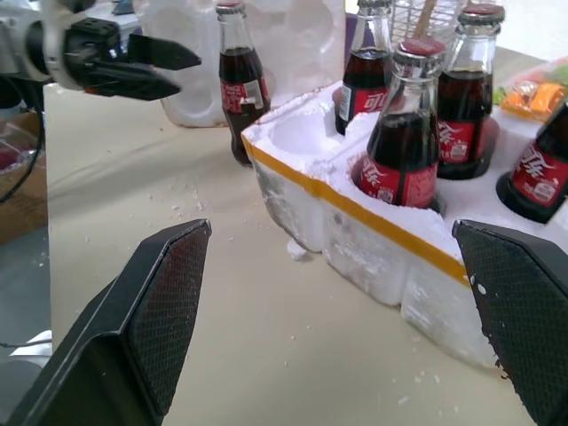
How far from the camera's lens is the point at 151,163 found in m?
0.478

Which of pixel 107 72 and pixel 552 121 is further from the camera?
pixel 107 72

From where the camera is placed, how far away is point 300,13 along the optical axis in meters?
0.416

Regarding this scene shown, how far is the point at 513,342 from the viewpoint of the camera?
2.93 inches

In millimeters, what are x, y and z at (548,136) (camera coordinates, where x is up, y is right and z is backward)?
(48, 169, -217)

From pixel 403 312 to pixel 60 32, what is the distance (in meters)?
0.367

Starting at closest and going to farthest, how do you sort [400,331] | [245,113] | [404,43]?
[404,43]
[400,331]
[245,113]

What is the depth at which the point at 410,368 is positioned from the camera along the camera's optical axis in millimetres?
246

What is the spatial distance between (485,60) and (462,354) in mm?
205

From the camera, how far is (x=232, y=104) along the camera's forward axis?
38.3 cm

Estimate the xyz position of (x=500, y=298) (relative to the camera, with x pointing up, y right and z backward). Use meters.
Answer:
(-0.020, 0.051, -0.079)

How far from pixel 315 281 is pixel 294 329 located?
0.048m

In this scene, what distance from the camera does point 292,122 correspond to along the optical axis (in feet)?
1.092

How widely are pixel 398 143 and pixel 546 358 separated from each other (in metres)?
0.174

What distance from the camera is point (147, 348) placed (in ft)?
0.205

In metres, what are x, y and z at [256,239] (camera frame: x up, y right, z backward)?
(-0.027, -0.023, -0.353)

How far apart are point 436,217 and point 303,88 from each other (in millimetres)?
311

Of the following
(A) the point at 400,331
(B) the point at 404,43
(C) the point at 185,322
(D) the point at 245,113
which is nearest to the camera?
(C) the point at 185,322

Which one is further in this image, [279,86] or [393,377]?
[279,86]

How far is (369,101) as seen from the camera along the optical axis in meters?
0.317

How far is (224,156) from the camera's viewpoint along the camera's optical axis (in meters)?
0.473

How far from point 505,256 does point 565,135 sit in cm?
19.0

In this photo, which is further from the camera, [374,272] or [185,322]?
[374,272]
